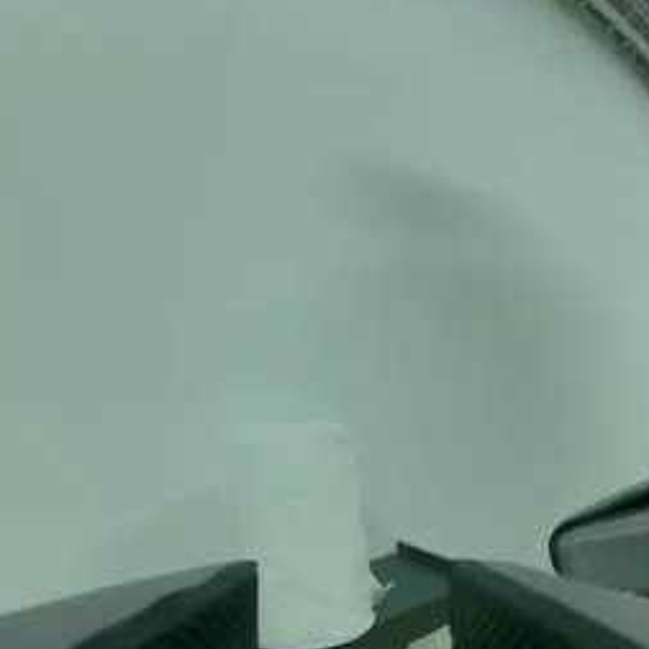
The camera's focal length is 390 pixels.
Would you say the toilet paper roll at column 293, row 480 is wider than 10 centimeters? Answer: no
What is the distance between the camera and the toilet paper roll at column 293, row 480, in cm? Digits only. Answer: 16.9
